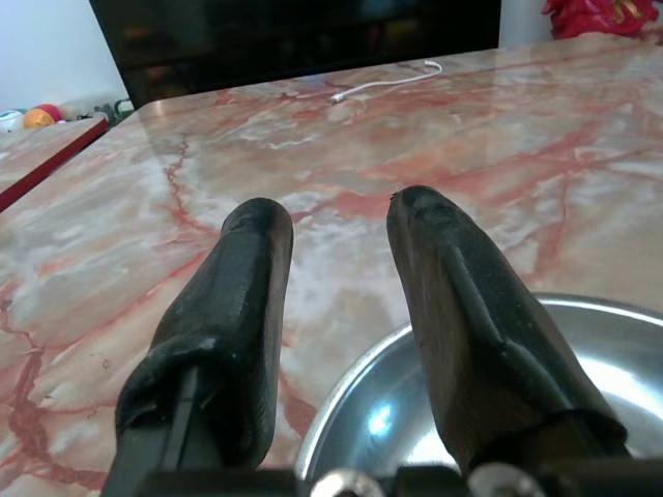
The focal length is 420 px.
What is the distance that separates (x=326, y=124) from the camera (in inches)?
21.59

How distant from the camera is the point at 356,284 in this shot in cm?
26.6

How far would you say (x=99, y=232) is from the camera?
390 mm

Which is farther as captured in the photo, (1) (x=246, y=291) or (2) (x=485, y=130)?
(2) (x=485, y=130)

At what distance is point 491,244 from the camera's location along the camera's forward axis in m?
0.074

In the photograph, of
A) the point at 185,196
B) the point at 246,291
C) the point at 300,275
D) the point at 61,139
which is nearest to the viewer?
the point at 246,291

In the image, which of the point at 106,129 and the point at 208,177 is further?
the point at 106,129

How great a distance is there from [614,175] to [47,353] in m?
0.428

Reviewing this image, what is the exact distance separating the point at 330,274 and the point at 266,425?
0.205 metres

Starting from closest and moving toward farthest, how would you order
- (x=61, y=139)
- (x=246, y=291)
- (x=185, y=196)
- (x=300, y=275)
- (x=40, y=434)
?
(x=246, y=291) < (x=40, y=434) < (x=300, y=275) < (x=185, y=196) < (x=61, y=139)

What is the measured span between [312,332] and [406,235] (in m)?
0.159

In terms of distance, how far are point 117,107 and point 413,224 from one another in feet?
5.135

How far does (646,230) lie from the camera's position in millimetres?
269

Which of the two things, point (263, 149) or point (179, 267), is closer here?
point (179, 267)

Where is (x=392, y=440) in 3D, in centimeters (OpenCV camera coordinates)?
(2.4, 7.6, 16.1)

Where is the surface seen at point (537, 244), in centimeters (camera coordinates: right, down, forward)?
(13.6, 0.1, 27.3)

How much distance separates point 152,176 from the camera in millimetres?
490

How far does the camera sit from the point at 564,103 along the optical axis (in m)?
0.481

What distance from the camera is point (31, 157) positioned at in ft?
2.250

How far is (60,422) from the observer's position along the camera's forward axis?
21.7 cm

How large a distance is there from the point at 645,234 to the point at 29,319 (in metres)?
0.419

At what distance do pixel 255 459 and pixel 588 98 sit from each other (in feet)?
1.818

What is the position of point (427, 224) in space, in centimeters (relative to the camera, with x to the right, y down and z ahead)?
(1.9, -0.4, 8.1)
